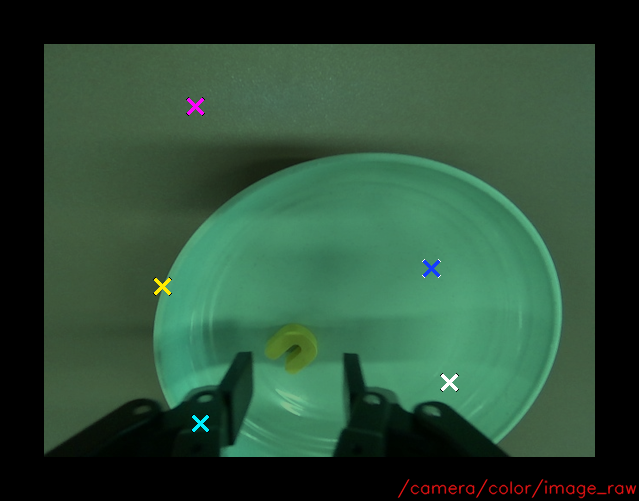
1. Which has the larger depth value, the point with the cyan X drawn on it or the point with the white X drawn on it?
the point with the white X drawn on it
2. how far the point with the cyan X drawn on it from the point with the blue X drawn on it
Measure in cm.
12.4 cm
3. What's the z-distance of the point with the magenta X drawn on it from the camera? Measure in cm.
14.7 cm
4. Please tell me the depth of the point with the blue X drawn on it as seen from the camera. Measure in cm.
17.0 cm
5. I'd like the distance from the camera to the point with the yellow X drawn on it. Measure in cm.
17.4 cm
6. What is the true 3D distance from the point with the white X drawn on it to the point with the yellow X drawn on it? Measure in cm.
16.8 cm
